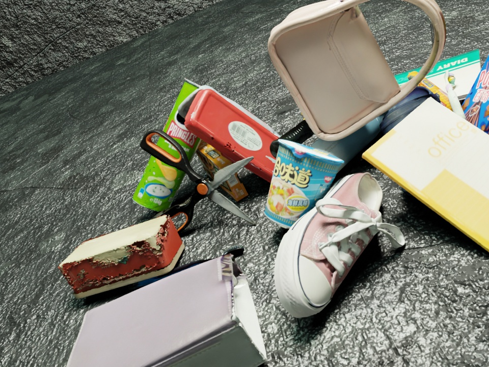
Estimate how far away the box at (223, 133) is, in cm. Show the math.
Edge pixels: (182, 102), (274, 167)
True span across the line of sight ≈ 18.9 cm
Span in pixels = √((274 - 182)² + (167 - 102)²) = 113 px
Focal length ≈ 470 px
Depth = focal length × true span / span in pixels = 470 × 18.9 / 113 = 78.6 cm
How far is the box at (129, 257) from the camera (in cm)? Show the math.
Edge pixels: (65, 277), (181, 238)
True span across the line of sight ≈ 18.7 cm
Span in pixels = √((181 - 65)² + (277 - 238)²) = 122 px
Depth = focal length × true span / span in pixels = 470 × 18.7 / 122 = 72.0 cm
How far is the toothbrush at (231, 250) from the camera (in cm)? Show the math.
Edge pixels: (133, 289), (243, 247)
True span across the line of sight ≈ 17.5 cm
Span in pixels = √((243 - 133)² + (289 - 247)²) = 118 px
Depth = focal length × true span / span in pixels = 470 × 17.5 / 118 = 69.7 cm
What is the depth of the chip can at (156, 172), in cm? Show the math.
Edge pixels: (199, 85), (144, 207)
True span across the line of sight ≈ 23.7 cm
Span in pixels = √((199 - 144)² + (207 - 85)²) = 134 px
Depth = focal length × true span / span in pixels = 470 × 23.7 / 134 = 83.1 cm
